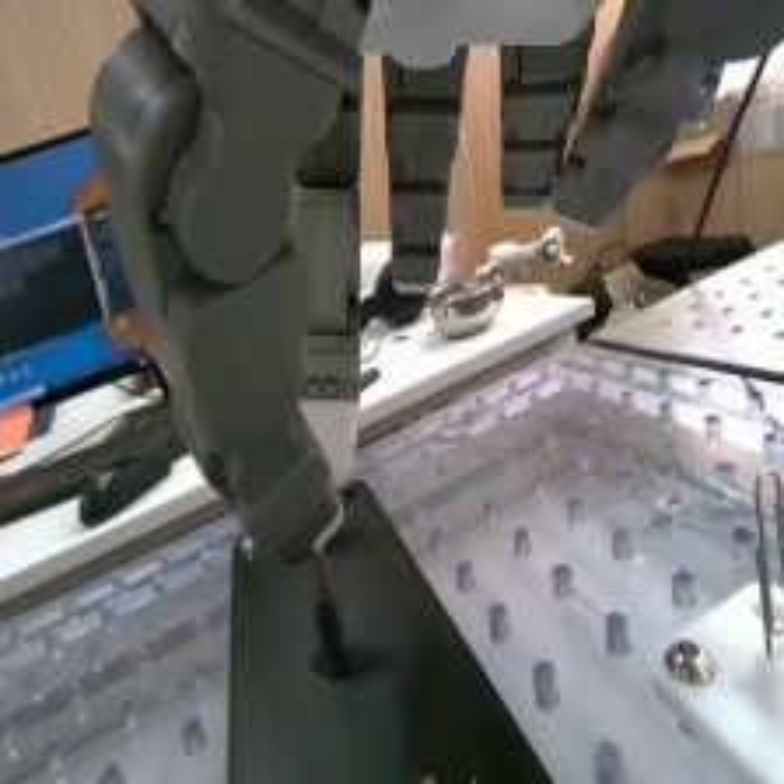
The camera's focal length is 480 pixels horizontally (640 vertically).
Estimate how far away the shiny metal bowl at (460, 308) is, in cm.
72.3
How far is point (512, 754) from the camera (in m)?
0.107
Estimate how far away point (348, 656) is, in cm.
14.7
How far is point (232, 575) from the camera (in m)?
0.206
